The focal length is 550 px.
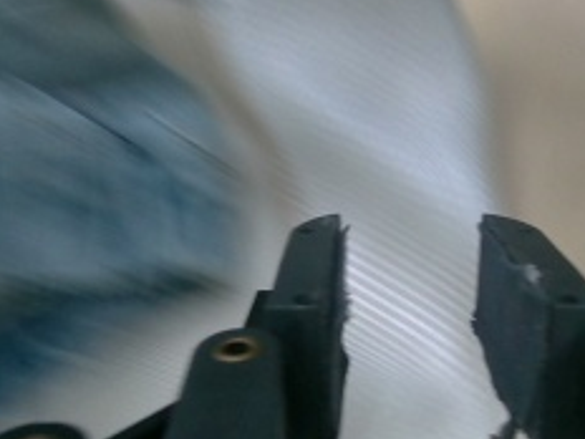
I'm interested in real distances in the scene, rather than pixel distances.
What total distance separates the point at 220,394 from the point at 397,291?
0.127 metres

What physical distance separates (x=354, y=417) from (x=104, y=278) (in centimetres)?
10.1

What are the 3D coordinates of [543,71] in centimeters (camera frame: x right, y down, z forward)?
(11.2, -6.6, 23.2)

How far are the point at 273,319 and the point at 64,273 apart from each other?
152 mm

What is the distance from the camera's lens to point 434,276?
0.600 ft

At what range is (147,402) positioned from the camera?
184mm

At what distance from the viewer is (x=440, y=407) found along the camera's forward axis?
0.161m

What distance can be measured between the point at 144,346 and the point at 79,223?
54 mm

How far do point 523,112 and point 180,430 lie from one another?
209 mm

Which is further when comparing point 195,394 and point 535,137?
point 535,137

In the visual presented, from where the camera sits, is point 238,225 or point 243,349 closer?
point 243,349

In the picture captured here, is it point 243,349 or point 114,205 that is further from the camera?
point 114,205

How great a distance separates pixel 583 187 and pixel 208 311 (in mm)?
147

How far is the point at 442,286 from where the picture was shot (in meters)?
0.181

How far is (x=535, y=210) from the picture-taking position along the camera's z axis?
19.6cm

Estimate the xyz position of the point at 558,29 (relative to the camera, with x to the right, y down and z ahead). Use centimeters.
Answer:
(12.6, -9.0, 24.3)

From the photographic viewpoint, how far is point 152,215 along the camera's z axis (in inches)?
8.29

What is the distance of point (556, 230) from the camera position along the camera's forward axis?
19.0 centimetres

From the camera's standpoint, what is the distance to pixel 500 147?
21.6 centimetres

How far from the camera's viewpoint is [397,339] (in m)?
0.175

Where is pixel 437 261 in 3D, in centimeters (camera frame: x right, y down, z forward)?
(5.1, 1.4, 18.5)
